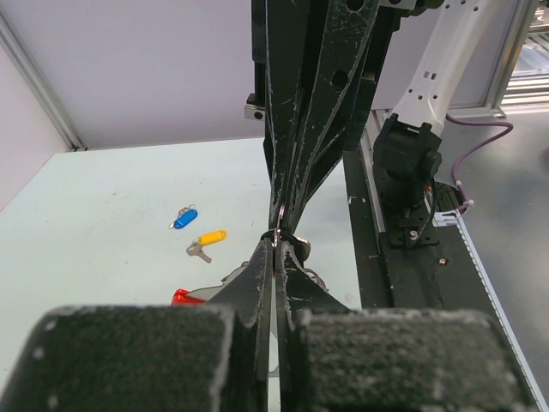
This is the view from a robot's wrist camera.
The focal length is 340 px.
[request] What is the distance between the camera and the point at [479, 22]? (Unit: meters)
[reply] 0.404 m
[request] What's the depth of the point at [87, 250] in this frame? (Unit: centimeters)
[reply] 57.9 cm
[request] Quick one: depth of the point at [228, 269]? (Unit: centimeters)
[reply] 51.1 cm
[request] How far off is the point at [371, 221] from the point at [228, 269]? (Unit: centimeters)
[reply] 24.6 cm
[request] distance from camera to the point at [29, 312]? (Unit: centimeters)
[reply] 50.1 cm
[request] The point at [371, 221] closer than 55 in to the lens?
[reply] yes
